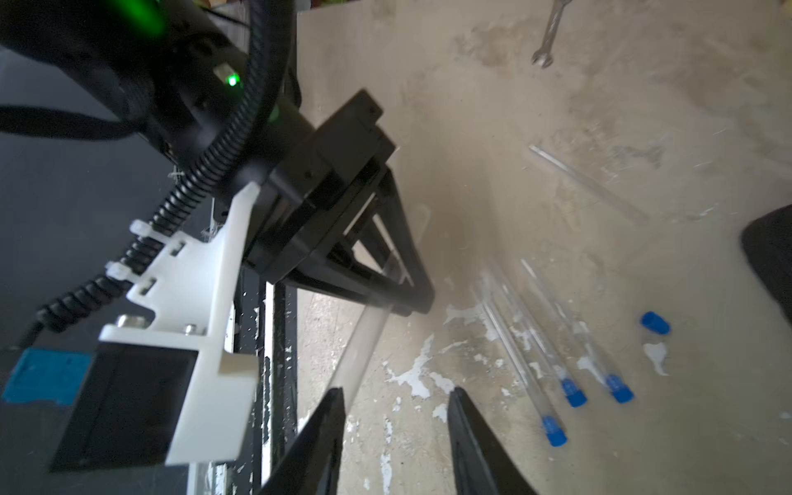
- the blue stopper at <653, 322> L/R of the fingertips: right
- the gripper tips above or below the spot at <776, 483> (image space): above
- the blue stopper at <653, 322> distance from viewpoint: 0.280 metres
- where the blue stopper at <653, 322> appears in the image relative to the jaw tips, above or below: above
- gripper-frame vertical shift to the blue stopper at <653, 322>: 0.101 metres down
